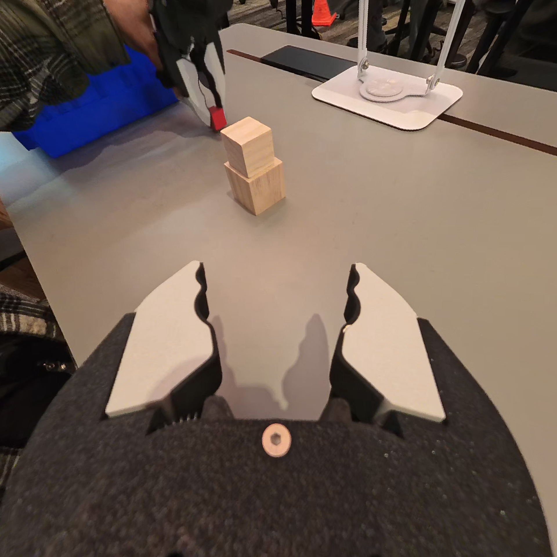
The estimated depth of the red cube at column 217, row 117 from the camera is 15.5 in.
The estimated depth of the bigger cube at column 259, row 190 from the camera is 10.9 in.
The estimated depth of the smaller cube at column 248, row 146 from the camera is 9.3 in.
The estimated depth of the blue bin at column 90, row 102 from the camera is 15.5 in.
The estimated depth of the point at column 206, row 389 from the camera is 2.8 in.
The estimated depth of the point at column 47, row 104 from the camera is 13.1 in.
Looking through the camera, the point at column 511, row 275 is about 9.1 in away.
